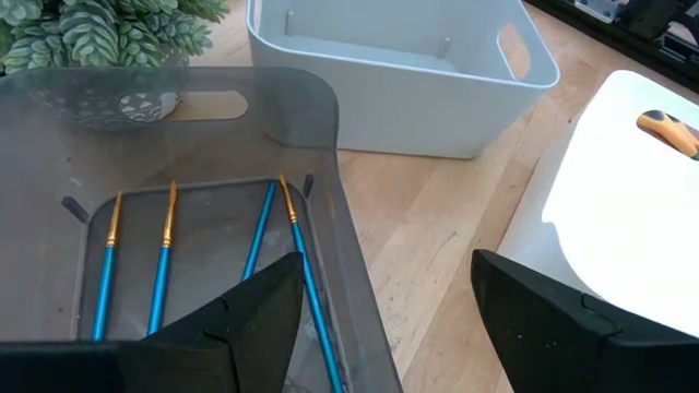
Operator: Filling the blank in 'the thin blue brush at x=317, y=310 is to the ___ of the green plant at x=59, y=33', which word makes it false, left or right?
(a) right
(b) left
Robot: b
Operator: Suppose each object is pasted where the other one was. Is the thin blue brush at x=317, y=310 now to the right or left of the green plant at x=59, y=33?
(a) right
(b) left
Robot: b
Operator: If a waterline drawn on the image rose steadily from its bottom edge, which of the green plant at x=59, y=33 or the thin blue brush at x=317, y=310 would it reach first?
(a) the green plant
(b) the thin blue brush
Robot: b
